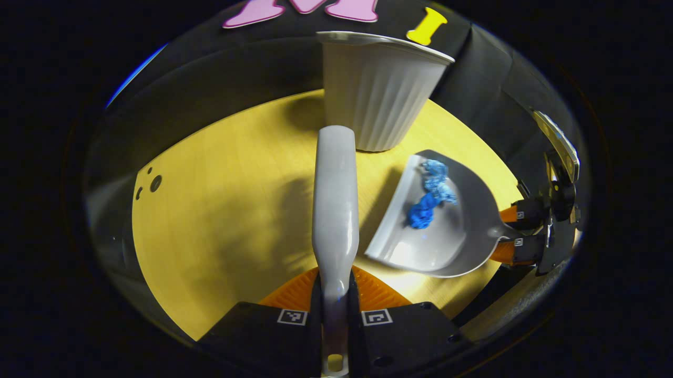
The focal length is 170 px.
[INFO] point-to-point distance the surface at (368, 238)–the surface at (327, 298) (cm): 14.5
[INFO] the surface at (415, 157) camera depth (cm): 26.3
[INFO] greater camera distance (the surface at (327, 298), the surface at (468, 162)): surface at (468, 162)
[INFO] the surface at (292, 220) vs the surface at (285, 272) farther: surface at (292, 220)
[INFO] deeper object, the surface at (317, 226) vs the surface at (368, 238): surface at (368, 238)
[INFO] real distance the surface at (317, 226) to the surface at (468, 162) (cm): 41.9
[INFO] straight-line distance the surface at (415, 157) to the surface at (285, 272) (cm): 28.7
